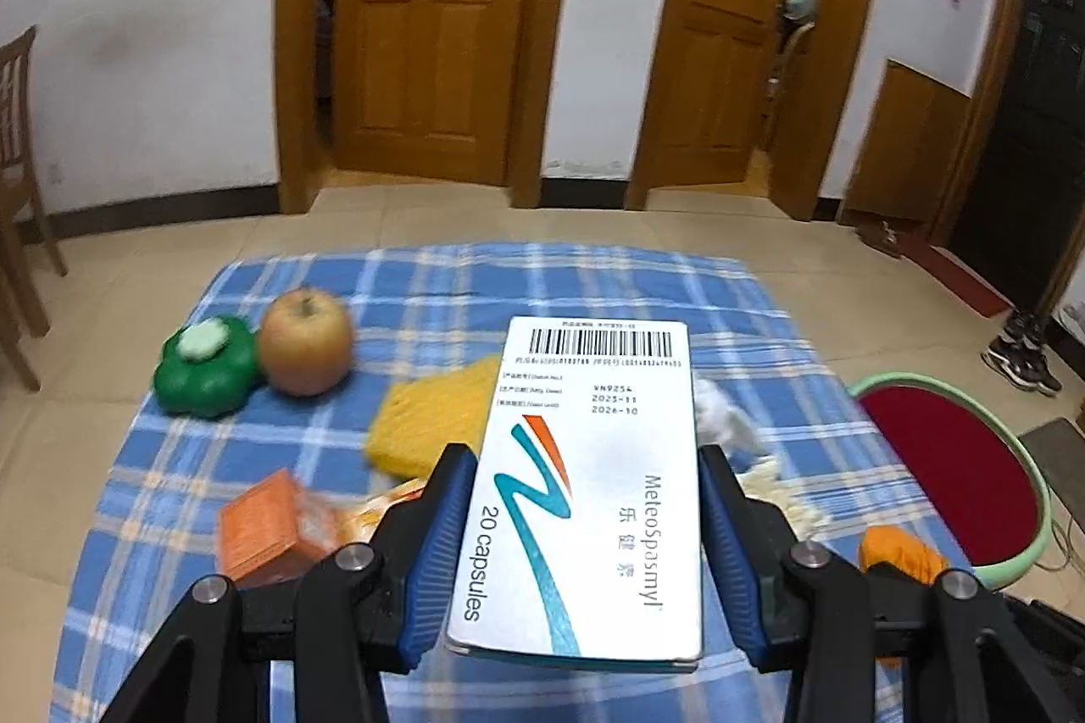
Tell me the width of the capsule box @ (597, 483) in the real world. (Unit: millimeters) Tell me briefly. The estimated width of the capsule box @ (597, 483) is 46 millimeters.
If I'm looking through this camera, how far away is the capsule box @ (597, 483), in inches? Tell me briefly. The capsule box @ (597, 483) is at a depth of 4.1 inches.
